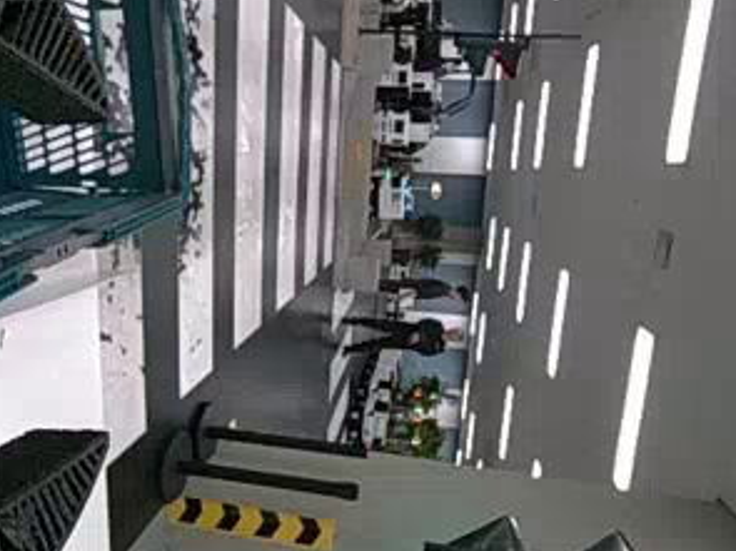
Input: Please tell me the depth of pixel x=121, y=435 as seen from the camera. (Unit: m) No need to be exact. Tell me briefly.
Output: Pixel x=121, y=435 appears at a camera distance of 2.0 m.
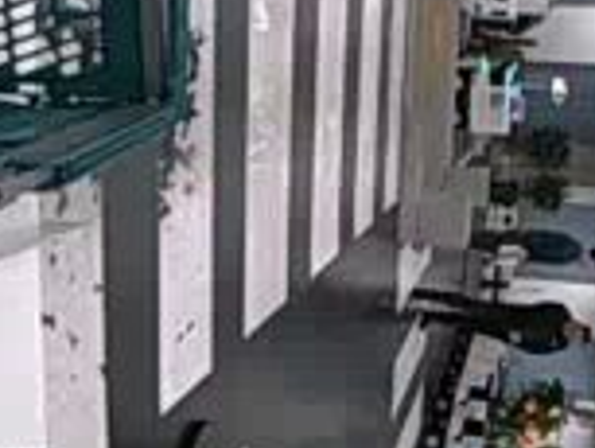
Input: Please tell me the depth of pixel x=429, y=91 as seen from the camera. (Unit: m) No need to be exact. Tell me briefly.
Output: Pixel x=429, y=91 appears at a camera distance of 7.0 m.
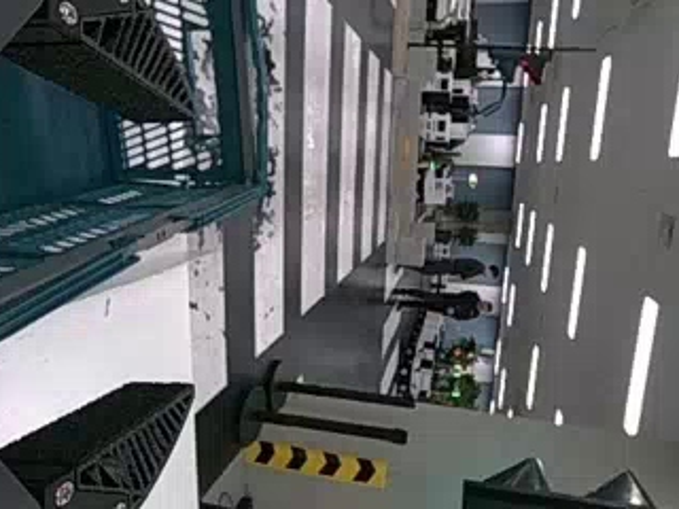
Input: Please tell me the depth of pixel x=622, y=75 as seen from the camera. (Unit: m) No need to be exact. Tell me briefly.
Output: Pixel x=622, y=75 appears at a camera distance of 4.9 m.
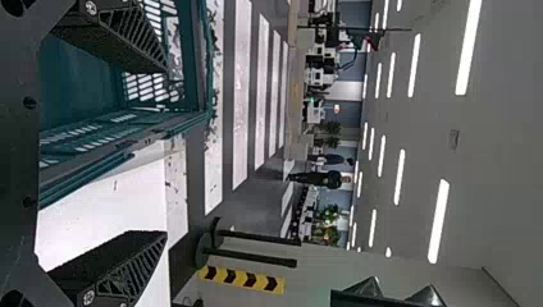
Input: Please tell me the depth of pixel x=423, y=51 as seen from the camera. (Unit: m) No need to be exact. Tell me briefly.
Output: Pixel x=423, y=51 appears at a camera distance of 5.3 m.
